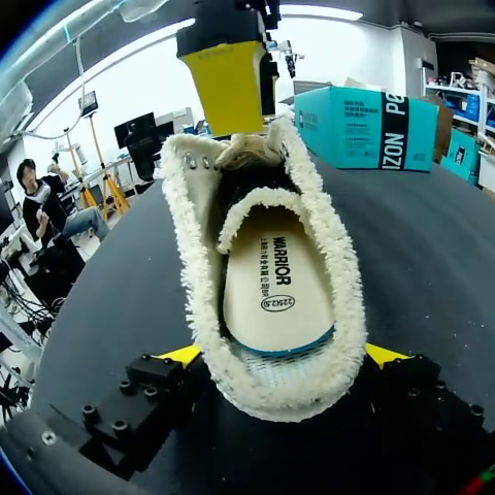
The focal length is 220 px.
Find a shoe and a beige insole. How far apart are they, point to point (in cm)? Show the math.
Shoe: pixel (266, 382), depth ≈ 6.2 cm
Beige insole: pixel (276, 283), depth ≈ 10.6 cm
Difference in the image plane ≈ 2.8 cm
Depth difference = 10.6 − 6.2 = 4.4 cm
Straight-line distance = √(difference in the image plane² + depth difference²) = √(2.8² + 4.4²) = 5.2 cm
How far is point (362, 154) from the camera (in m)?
0.317
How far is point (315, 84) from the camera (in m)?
2.128
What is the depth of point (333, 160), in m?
0.328
